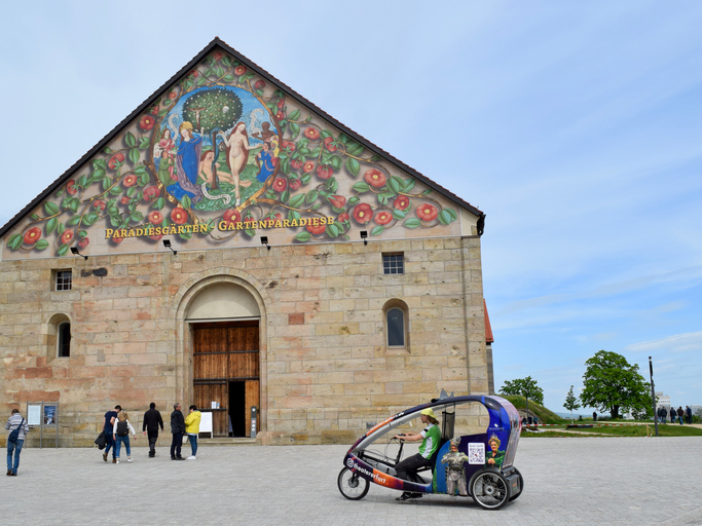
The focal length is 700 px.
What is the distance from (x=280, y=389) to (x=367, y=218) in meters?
7.01

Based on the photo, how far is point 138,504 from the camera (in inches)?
452

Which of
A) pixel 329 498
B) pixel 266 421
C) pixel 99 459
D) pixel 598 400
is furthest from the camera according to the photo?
pixel 598 400

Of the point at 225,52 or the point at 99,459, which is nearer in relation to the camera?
the point at 99,459

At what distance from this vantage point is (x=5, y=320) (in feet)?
89.4

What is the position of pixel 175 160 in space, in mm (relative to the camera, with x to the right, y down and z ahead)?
(-6848, -3985, 27120)

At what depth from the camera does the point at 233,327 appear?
89.0 feet

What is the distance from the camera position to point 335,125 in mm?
26390

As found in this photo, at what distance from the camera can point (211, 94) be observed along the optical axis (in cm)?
2762

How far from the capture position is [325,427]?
24.6 meters

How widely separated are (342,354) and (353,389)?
1.28 m

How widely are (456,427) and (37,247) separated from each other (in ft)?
58.0

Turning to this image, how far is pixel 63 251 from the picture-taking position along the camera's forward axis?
27.4 meters

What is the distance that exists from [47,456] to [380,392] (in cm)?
1104

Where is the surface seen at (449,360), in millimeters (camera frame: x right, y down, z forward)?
(3466, 3411, 24456)

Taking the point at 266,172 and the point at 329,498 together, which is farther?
the point at 266,172

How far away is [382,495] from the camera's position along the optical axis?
40.6ft

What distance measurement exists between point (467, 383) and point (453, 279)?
370 cm

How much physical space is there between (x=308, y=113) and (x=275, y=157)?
2.17 meters

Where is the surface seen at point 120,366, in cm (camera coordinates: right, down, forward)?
(-856, 384, 2588)

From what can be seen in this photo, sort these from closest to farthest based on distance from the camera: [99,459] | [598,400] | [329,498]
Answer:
[329,498] < [99,459] < [598,400]

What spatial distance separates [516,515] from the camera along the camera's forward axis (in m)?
10.1
